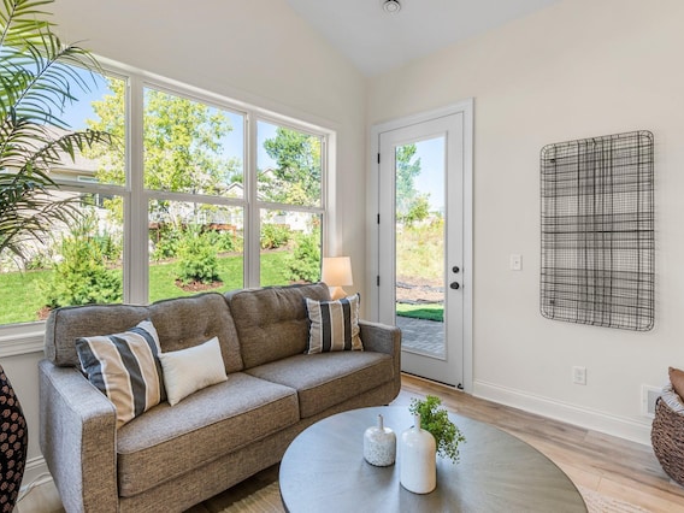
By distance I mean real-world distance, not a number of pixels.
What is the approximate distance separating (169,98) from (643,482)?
142 inches

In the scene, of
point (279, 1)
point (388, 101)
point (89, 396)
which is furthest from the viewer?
point (388, 101)

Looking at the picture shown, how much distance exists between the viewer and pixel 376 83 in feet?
12.9

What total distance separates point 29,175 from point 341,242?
2538 mm

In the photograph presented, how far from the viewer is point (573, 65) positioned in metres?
2.75

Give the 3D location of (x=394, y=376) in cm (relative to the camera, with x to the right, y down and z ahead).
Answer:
(37, 85, 276)

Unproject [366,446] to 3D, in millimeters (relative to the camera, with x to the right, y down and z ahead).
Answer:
(87, 682, 1402)

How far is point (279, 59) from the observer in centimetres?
320

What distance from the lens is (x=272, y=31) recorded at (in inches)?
123

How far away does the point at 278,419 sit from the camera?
76.2 inches

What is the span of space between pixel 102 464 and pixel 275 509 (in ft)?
2.70

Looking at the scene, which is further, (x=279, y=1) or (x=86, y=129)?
(x=279, y=1)

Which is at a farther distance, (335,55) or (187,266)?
(335,55)

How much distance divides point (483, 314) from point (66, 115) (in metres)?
3.16

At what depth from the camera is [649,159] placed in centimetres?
247

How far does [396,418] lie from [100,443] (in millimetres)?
1160

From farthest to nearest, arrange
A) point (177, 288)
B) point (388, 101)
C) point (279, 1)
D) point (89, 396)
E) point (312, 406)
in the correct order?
point (388, 101) → point (279, 1) → point (177, 288) → point (312, 406) → point (89, 396)

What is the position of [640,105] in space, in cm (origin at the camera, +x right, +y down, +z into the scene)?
(188, -96, 251)

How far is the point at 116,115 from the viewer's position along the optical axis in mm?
2348

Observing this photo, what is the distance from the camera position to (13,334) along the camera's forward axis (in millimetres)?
1991

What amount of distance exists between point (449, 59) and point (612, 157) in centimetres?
155

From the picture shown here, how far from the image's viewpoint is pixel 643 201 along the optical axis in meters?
2.49

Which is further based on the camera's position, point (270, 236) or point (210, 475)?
point (270, 236)
